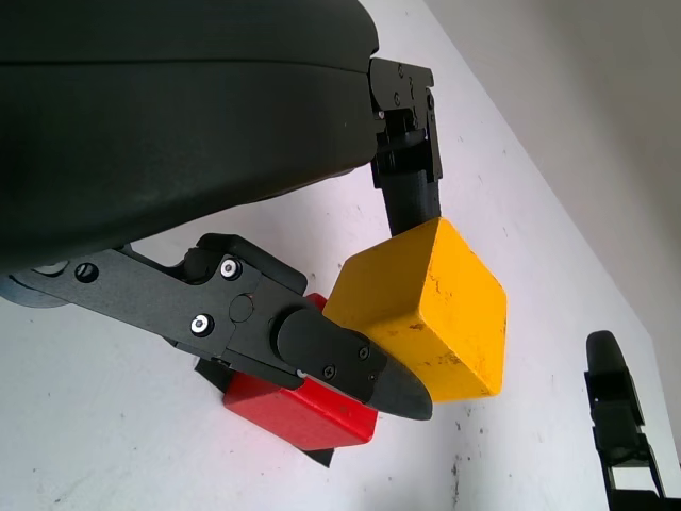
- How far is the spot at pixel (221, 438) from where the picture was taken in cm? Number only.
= 17.0
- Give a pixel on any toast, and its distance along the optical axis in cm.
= not in the image
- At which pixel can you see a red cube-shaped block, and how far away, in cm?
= (303, 409), 15.1 centimeters
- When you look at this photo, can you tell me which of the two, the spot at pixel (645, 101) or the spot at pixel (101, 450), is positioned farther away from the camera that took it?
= spot at pixel (645, 101)
